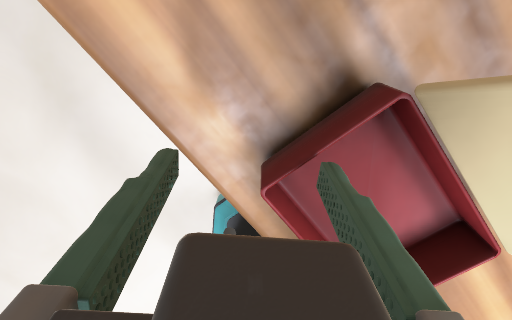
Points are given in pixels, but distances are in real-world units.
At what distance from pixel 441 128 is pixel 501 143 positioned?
1.22 inches

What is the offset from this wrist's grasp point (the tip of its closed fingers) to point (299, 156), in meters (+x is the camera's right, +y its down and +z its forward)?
(0.033, -0.007, 0.024)

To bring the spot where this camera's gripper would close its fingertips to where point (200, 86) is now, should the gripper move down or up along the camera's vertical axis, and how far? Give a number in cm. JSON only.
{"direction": "up", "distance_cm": 5.9}

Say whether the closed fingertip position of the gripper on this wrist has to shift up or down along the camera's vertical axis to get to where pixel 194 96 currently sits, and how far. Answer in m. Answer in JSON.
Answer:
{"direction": "up", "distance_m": 0.052}

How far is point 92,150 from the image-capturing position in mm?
1037

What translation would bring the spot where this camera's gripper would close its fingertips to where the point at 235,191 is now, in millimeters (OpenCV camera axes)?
(-14, 22, 77)

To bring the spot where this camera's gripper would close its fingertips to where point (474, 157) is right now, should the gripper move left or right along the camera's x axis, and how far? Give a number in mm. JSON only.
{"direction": "right", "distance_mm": 126}

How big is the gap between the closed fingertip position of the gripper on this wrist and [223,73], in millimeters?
80

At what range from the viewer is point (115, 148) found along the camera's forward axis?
40.63 inches

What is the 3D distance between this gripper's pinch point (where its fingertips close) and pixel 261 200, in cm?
8.5

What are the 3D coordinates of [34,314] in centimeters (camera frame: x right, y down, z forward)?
(-4.8, 3.4, 6.3)

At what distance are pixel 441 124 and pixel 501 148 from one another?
0.031 meters

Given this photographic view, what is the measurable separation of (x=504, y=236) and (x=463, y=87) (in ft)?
0.407

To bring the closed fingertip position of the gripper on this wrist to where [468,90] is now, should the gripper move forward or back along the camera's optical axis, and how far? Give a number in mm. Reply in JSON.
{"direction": "back", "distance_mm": 35}

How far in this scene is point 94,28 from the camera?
19.8 centimetres

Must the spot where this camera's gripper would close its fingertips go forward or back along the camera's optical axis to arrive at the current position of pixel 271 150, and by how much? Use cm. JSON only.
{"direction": "forward", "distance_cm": 6.1}

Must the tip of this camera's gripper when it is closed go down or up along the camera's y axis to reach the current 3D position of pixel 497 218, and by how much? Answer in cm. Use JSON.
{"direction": "down", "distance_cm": 3.3}

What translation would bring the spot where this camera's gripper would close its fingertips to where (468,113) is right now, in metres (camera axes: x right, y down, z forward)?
(0.108, -0.028, -0.026)

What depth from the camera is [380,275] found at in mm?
91

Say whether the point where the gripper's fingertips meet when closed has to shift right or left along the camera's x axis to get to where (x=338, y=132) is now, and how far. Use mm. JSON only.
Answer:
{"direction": "right", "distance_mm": 55}
